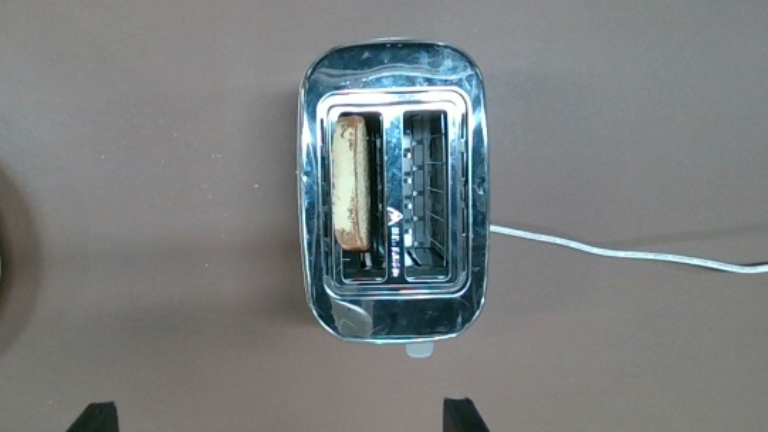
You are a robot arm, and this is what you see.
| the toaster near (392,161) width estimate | 15.4 centimetres |
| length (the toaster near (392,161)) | 24.6 centimetres |
